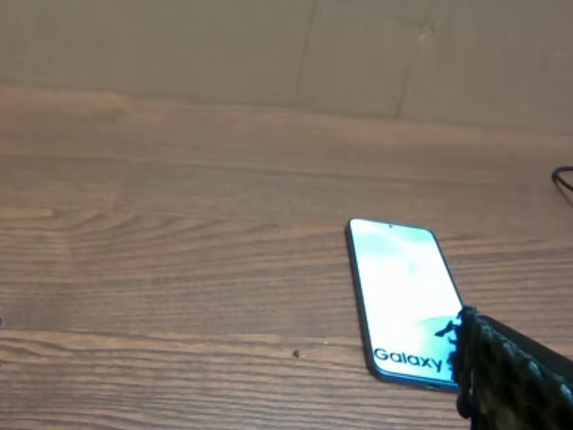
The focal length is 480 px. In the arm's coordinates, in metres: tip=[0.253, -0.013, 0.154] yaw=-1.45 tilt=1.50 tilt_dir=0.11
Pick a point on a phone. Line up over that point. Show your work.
Phone: at (404, 284)
Spot straight below the gripper: below the image
Error right in the image ≈ 0.153 m
Error up in the image ≈ 0.196 m
Image right, in the arm's axes = (cos(yaw), sin(yaw)) = (cos(-1.45), sin(-1.45)) = (0.121, -0.993)
Image up, in the arm's axes = (-sin(yaw), cos(yaw)) = (0.993, 0.121)
Move = error right × image right + error up × image up = 0.153 × (0.121, -0.993) + 0.196 × (0.993, 0.121) = (0.213, -0.128) m
Goal = tip + move = (0.253, -0.013) + (0.213, -0.128) = (0.466, -0.141) m
Distance to move = √(0.213² + (-0.128)²) = 0.249 m
Lined up before the move (within 0.02 m)? 0.249 ≥ 0.02, so no
